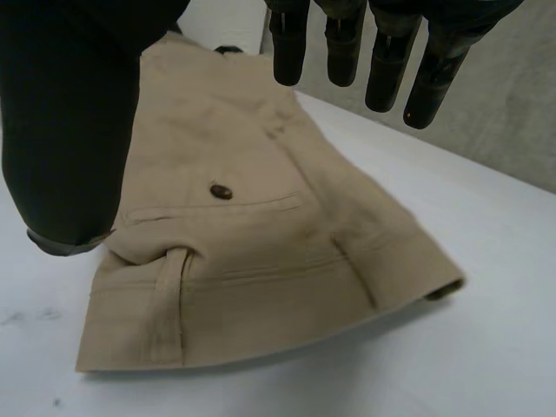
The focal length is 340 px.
### What's the distance between point 527,62 and point 535,145? Give it in centimeters. Number only.
13.1

### Depth reading at point 541,135? Give it in centimeters. Number only.
54.5

### If I drew a straight line from point 348,92 to point 497,181, how long would it be? Give it in centimeters. Number only.
35.6

### Distance of point 535,145 from the lens? Give it in centimeters. Number only.
55.3

